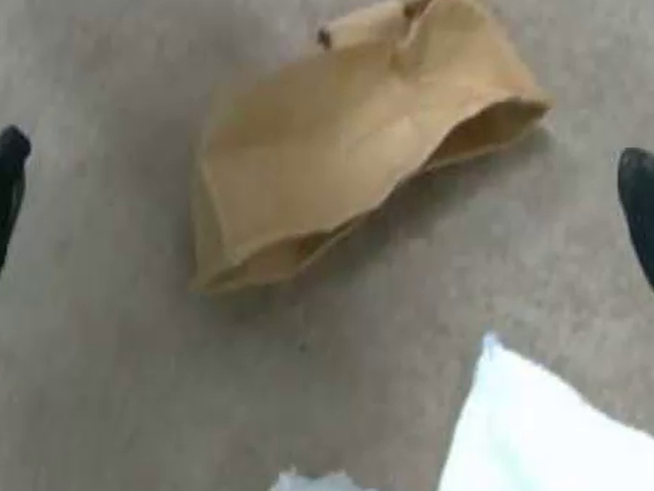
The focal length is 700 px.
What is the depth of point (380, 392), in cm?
31.1
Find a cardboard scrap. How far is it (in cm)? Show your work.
Location: (414, 87)
Opposite edges: (193, 221), (504, 31)
Size in the image = sqrt((504 - 193)**2 + (221 - 31)**2) = 364 px
Real size ~ 18.0 cm
Depth = focal length * real size / size in the image = 700 * 18.0 / 364 = 34.6 cm
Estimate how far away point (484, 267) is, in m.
0.344
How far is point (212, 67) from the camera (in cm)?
40.9
